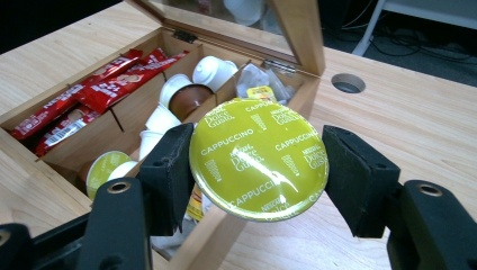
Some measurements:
Does the green-topped cappuccino capsule have a width larger than 9 cm? Reply YES or NO.
NO.

I want to know how far the green-topped cappuccino capsule is from the camera.
7.8 cm.

What's the camera depth reading for the wooden box?
27.3 cm.

